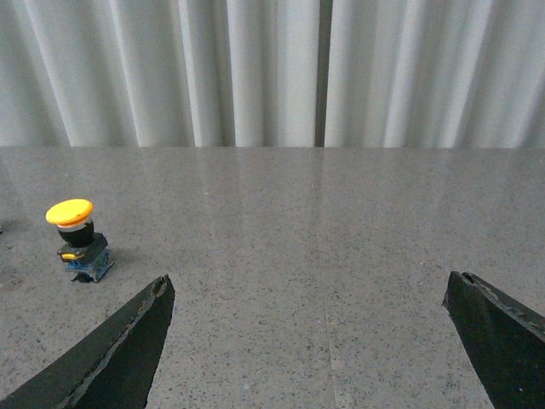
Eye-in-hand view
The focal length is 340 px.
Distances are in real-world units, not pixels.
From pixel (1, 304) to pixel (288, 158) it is 45 cm.
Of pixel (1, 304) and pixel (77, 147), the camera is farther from pixel (77, 147).
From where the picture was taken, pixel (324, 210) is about 45 cm away.
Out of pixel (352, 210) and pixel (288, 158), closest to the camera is pixel (352, 210).
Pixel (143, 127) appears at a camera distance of 67 cm.
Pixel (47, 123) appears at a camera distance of 71 cm.
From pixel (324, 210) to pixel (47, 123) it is 63 cm.
